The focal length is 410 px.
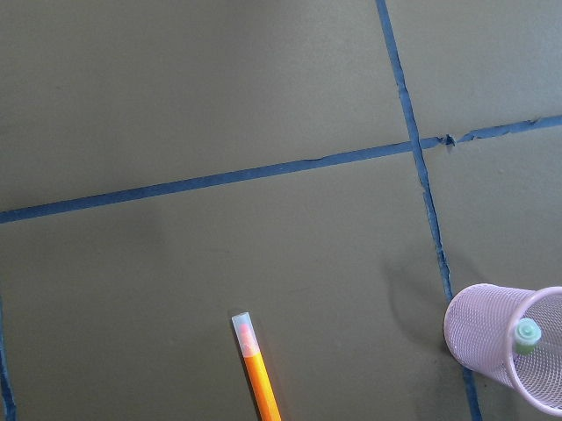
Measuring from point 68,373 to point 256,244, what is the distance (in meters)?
0.196

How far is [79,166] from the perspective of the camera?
37.1 centimetres

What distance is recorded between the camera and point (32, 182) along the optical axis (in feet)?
1.198

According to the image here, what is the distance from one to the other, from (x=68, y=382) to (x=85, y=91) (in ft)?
0.855

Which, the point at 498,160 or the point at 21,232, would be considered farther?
the point at 498,160

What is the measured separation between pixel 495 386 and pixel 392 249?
0.527 feet

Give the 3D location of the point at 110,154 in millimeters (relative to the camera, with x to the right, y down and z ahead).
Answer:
(-157, -53, 374)

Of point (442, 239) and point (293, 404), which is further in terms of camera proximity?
point (442, 239)

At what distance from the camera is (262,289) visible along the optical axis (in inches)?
14.69

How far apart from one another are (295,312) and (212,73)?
0.239 metres

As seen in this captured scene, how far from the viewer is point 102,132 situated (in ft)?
1.233

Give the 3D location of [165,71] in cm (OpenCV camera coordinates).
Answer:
(-11.0, -13.4, 38.7)

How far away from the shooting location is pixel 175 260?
369 millimetres

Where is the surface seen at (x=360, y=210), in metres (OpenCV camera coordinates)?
(0.075, -0.003, 0.390)

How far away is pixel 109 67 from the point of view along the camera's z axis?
15.07 inches

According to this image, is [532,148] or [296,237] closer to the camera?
[296,237]

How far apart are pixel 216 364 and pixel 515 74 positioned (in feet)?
1.350

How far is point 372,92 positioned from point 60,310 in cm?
35.2

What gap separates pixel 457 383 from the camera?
0.379 metres

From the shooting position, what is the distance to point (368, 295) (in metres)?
0.381

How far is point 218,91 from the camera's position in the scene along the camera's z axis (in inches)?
15.35
